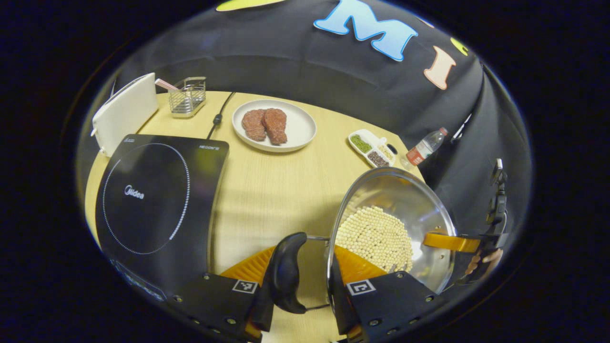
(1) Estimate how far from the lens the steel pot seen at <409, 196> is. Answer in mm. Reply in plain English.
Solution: From the viewpoint of this photo, the steel pot seen at <409, 196> is 219mm away.
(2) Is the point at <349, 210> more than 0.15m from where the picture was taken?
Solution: yes
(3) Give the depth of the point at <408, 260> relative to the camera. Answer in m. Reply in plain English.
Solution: The depth of the point at <408, 260> is 0.179m.
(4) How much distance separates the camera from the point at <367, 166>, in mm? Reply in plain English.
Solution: The range from the camera to the point at <367, 166> is 379mm.
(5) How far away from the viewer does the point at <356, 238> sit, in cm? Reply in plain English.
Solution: The distance between the lens and the point at <356, 238> is 18.5cm.
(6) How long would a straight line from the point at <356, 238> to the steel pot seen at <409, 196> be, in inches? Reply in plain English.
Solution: Taking depth into account, the point at <356, 238> and the steel pot seen at <409, 196> are 5.2in apart.
